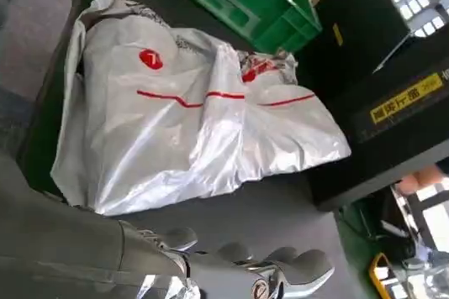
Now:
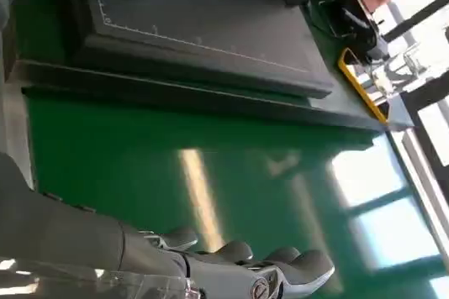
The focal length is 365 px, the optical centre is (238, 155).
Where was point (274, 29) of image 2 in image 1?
[300, 245]
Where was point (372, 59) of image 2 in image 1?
[409, 264]
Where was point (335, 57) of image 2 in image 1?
[365, 262]
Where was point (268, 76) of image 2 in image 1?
out of view
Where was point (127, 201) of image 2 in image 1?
out of view
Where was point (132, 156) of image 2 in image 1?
out of view
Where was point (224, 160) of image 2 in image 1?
out of view
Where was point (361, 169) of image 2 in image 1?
out of view
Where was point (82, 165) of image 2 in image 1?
out of view
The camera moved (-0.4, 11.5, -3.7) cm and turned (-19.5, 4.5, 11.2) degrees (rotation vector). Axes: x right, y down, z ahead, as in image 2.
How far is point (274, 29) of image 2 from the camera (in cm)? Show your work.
Same point in image 1: (300, 245)
Lens distortion: small
With the camera's turn undone = (300, 245) rotated by (19.5, -4.5, -11.2) degrees = (274, 109)
Shift in y = 109 - 29 = 80 px
Pixels from centre = 109 - 155 = -46 px
Depth = (focal length * move down - pixels from centre * move ahead) / shift = (365 * 11.5 - (-46) * (-3.7)) / 80 = (4197.5 - 170.2) / 80 = 4027.3 / 80 = 50.3 cm
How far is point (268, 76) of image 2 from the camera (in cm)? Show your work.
Same point in image 1: out of view, so can't triangulate
Estimated depth ≈ 44.4 cm
